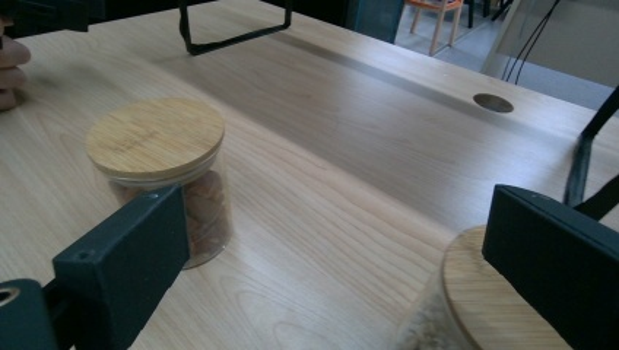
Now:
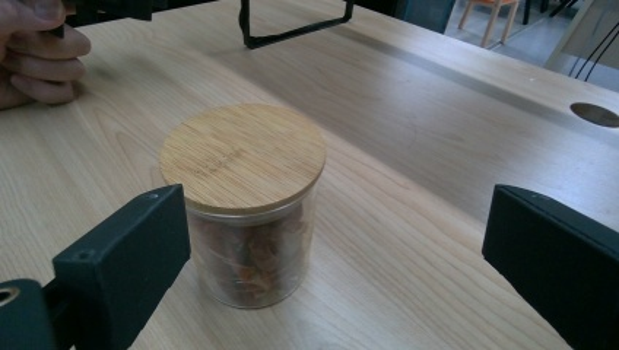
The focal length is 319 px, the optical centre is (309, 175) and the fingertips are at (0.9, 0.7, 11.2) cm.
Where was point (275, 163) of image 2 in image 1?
[181, 140]
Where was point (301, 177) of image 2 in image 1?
[200, 149]
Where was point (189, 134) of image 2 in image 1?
[112, 122]
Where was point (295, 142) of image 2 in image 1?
[200, 124]
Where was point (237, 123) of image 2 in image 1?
[154, 112]
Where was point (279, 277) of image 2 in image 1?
[203, 241]
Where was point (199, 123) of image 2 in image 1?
[122, 113]
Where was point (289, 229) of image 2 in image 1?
[198, 194]
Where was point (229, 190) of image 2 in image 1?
[141, 160]
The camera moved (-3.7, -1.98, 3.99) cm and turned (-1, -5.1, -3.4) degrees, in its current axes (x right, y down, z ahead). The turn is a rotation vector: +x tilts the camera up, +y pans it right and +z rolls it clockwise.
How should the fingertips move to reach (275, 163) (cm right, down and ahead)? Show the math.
In image 1: (181, 140)
Lens distortion: small
Corrected for the turn = (181, 140) rotated by (1, 5.1, 3.4) degrees = (215, 129)
Shift in x = 215 - 275 = -60 px
Pixels from centre = 215 - 309 = -94 px
Depth = (focal length * move right - pixels from centre * move ahead) / shift = (319 * (-3.7) - (-94) * 3.99) / (-60) = (-1180.3 - (-375.06)) / (-60) = -805.24 / (-60) = 13.4 cm
Right of the camera = (x - centre x) * depth / focal length = (275 - 309) * 13.4 / 319 = -1.4 cm
Down from the camera = (y - centre y) * depth / focal length = (163 - 175) * 13.4 / 319 = -0.5 cm
From the fingertips = (right, down, depth) - fingertips = (-1.4, -0.5, 13.4) - (0.9, 0.7, 11.2) = (-2.3, -1.2, 2.2) cm
Would the fingertips close on that exact spot? no
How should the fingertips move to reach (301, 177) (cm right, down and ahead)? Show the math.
In image 1: (200, 149)
Lens distortion: small
Corrected for the turn = (200, 149) rotated by (1, 5.1, 3.4) degrees = (233, 139)
Shift in x = 233 - 301 = -68 px
Pixels from centre = 233 - 309 = -76 px
Depth = (focal length * move right - pixels from centre * move ahead) / shift = (319 * (-3.7) - (-76) * 3.99) / (-68) = (-1180.3 - (-303.24)) / (-68) = -877.06 / (-68) = 12.9 cm
Right of the camera = (x - centre x) * depth / focal length = (301 - 309) * 12.9 / 319 = -0.3 cm
Down from the camera = (y - centre y) * depth / focal length = (177 - 175) * 12.9 / 319 = 0.1 cm
From the fingertips = (right, down, depth) - fingertips = (-0.3, 0.1, 12.9) - (0.9, 0.7, 11.2) = (-1.2, -0.6, 1.7) cm
Would the fingertips close on that exact spot? no
